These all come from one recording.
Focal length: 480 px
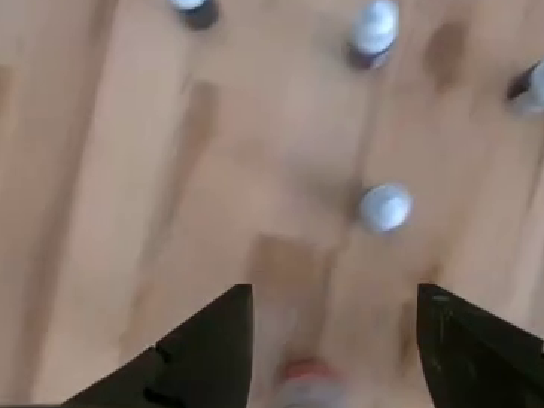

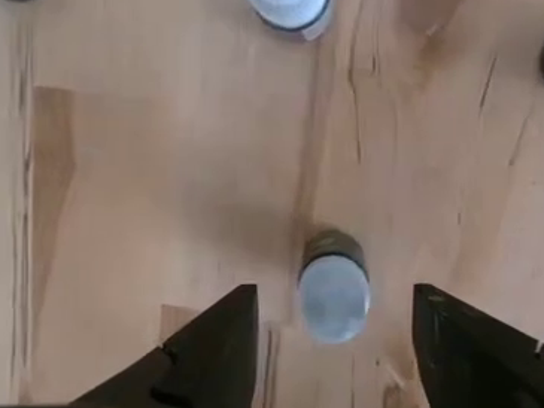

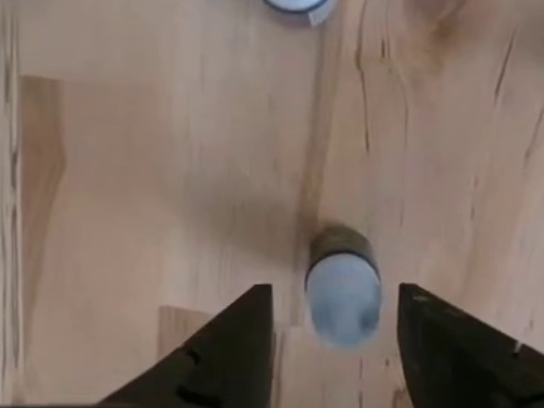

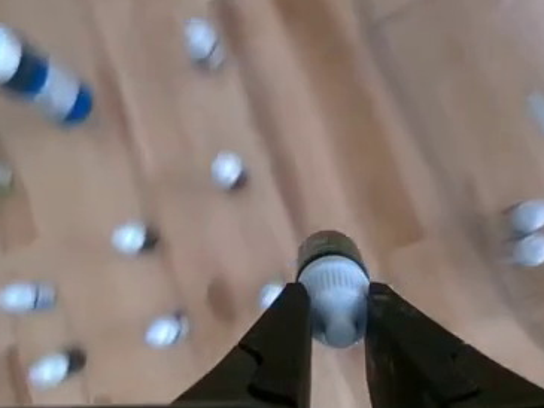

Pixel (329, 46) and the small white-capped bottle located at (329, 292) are 11.4 inches apart.
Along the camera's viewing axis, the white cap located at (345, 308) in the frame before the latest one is 4.0 inches out.
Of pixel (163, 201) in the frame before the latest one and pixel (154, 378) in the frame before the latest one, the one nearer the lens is pixel (154, 378) in the frame before the latest one.
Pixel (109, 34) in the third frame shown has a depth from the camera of 5.2 inches.
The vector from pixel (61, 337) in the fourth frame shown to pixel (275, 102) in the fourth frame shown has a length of 9.1 inches.
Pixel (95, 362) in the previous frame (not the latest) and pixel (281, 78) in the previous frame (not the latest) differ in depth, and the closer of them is pixel (281, 78) in the previous frame (not the latest).
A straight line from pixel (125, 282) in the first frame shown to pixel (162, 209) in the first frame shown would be 1.5 inches long.
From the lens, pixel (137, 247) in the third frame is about 5.7 inches away.
